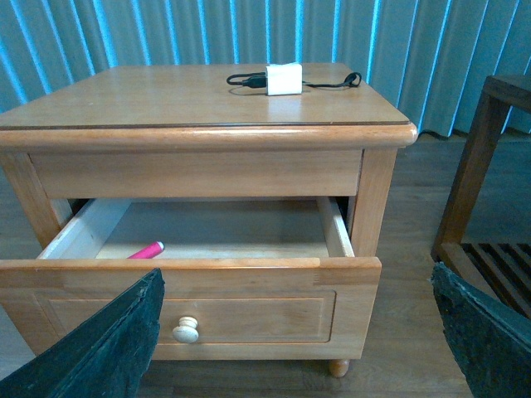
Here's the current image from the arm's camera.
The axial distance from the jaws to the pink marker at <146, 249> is 30 centimetres.
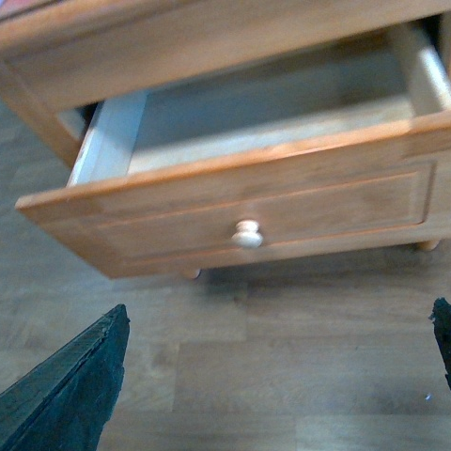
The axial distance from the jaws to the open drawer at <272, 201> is 20 centimetres.
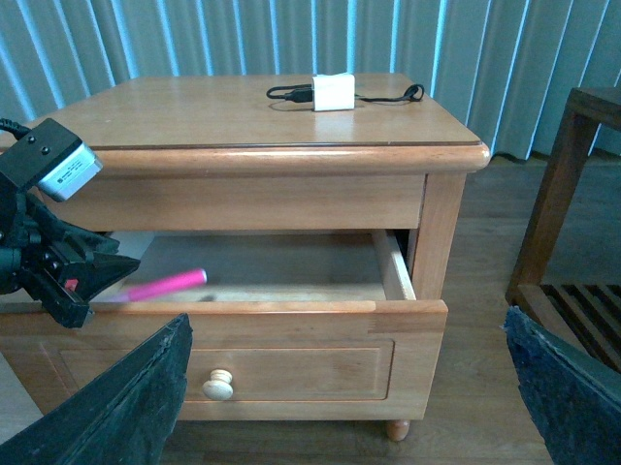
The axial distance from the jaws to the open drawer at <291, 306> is 16 centimetres.
